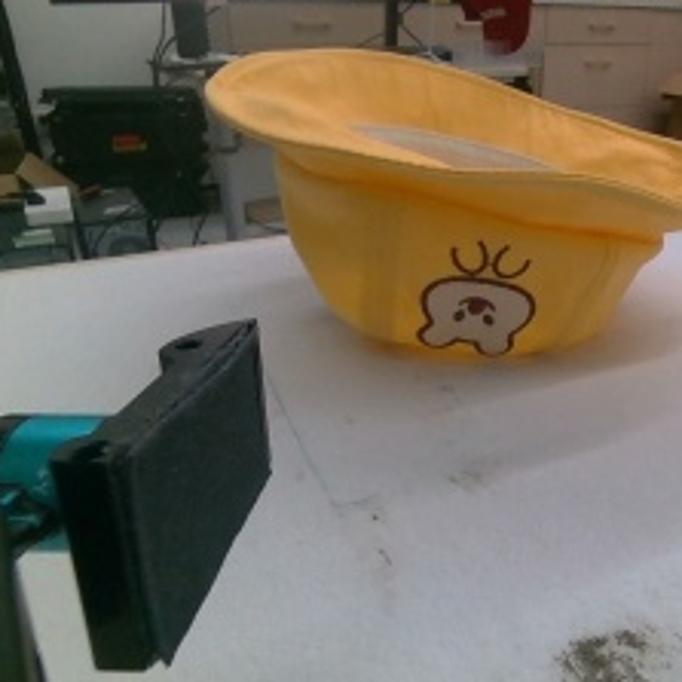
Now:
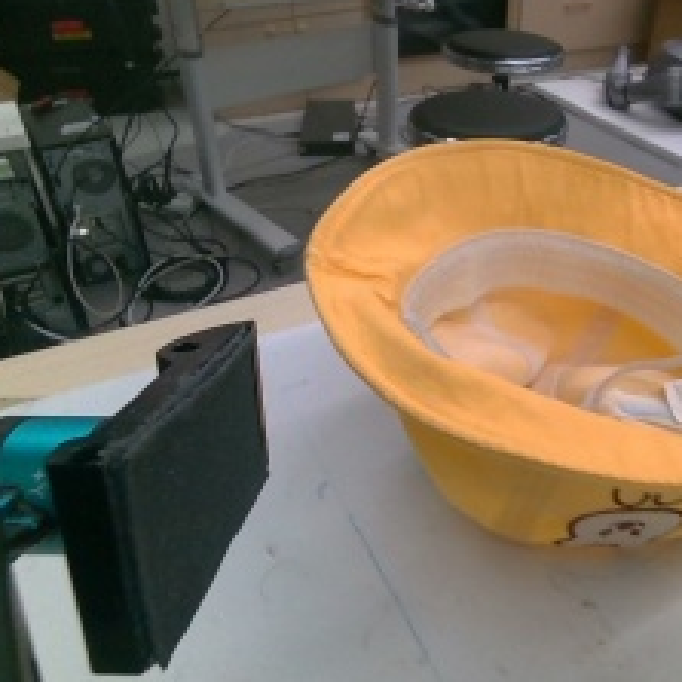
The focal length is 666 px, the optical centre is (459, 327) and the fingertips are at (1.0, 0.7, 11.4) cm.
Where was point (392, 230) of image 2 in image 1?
[302, 98]
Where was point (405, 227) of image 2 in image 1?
[315, 100]
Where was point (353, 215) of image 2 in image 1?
[263, 71]
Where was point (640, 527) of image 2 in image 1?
[491, 312]
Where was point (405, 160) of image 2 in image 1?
[319, 53]
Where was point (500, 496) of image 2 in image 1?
[356, 268]
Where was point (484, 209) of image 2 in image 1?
[393, 108]
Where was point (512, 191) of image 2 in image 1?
[420, 98]
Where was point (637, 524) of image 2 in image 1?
[487, 306]
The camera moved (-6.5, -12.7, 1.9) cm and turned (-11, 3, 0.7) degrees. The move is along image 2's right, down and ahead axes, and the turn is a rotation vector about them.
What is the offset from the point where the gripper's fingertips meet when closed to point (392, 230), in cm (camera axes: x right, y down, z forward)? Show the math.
Same point in image 1: (302, 98)
Lens distortion: small
Corrected for the turn = (302, 98) rotated by (11, -3, -0.7) degrees = (244, -60)
Shift in y = -60 - 230 = -290 px
Pixels from centre = -60 - 327 = -387 px
Depth = (focal length × move down - pixels from centre × move ahead) / shift = (666 × (-12.7) - (-387) × 1.9) / (-290) = (-8458.2 - (-735.3)) / (-290) = -7722.9 / (-290) = 26.6 cm
Right of the camera = (x - centre x) × depth / focal length = (392 - 459) × 26.6 / 666 = -2.7 cm
Down from the camera = (y - centre y) × depth / focal length = (230 - 327) × 26.6 / 666 = -3.9 cm
Offset = (right, down, depth) - fingertips = (-2.7, -3.9, 26.6) - (1.0, 0.7, 11.4) = (-3.7, -4.6, 15.2) cm
Would the fingertips close on that exact spot? no
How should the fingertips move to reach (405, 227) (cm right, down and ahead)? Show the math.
Same point in image 1: (315, 100)
Lens distortion: small
Corrected for the turn = (315, 100) rotated by (11, -3, -0.7) degrees = (259, -57)
Shift in y = -57 - 227 = -284 px
Pixels from centre = -57 - 327 = -384 px
Depth = (focal length × move down - pixels from centre × move ahead) / shift = (666 × (-12.7) - (-384) × 1.9) / (-284) = (-8458.2 - (-729.6)) / (-284) = -7728.6 / (-284) = 27.2 cm
Right of the camera = (x - centre x) × depth / focal length = (405 - 459) × 27.2 / 666 = -2.2 cm
Down from the camera = (y - centre y) × depth / focal length = (227 - 327) × 27.2 / 666 = -4.1 cm
Offset = (right, down, depth) - fingertips = (-2.2, -4.1, 27.2) - (1.0, 0.7, 11.4) = (-3.2, -4.8, 15.8) cm
Would the fingertips close on that exact spot? no
